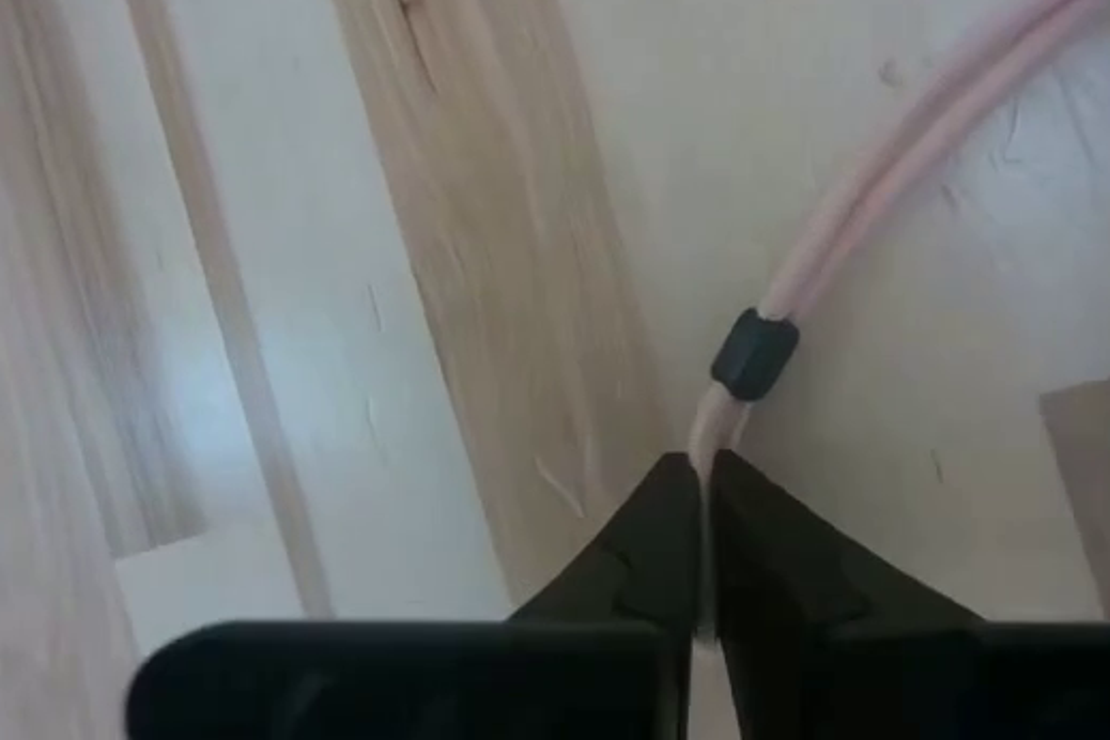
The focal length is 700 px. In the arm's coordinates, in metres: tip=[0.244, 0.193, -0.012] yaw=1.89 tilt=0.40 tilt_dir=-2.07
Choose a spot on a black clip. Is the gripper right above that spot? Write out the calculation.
Black clip: at (758, 356)
Spot straight below the gripper: (698, 475)
Gap right in the image: about 0.009 m
Gap up in the image: about 0.019 m
Image right, in the arm's axes = (cos(yaw), sin(yaw)) = (cos(1.89), sin(1.89)) = (-0.314, 0.949)
Image up, in the arm's axes = (-sin(yaw), cos(yaw)) = (-0.949, -0.314)
Move = gap right * image right + gap up * image up = 0.009 * (-0.314, 0.949) + 0.019 * (-0.949, -0.314) = (-0.021, 0.003) m
Goal = tip + move = (0.244, 0.193) + (-0.021, 0.003) = (0.223, 0.196) m
Distance to move = sqrt((-0.021)^2 + 0.003^2) = 0.021 m
Lined up (within 0.02 m)? 0.021 >= 0.02, so no
